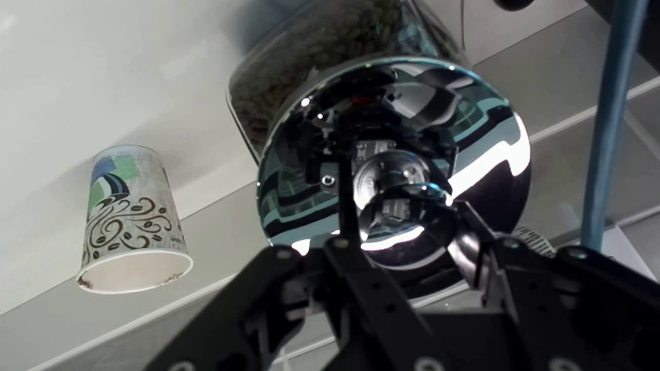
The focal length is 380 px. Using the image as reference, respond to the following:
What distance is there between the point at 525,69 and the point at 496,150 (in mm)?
257

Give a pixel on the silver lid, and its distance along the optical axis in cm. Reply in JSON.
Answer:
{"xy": [309, 206], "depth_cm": 19.2}

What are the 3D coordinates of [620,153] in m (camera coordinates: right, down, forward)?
(0.262, -0.030, 0.345)

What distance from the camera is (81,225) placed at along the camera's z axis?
0.43 m

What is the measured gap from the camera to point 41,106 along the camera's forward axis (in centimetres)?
28.3

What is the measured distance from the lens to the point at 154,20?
0.831 ft

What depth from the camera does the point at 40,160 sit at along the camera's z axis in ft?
1.08

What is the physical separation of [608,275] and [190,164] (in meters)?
0.37

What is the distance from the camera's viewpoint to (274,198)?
0.19 m

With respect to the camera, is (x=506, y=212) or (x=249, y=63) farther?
(x=249, y=63)

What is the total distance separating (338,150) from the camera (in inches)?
6.92

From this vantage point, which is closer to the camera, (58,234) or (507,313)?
(507,313)

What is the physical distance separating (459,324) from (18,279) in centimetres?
60.5

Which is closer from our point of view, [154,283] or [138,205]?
[138,205]

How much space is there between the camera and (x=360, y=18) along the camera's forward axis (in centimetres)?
21.2

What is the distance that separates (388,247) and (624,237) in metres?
0.25

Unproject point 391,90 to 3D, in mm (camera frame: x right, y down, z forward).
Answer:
(26, -42, 167)

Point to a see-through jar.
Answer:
(330, 56)

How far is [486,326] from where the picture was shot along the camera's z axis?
0.297ft
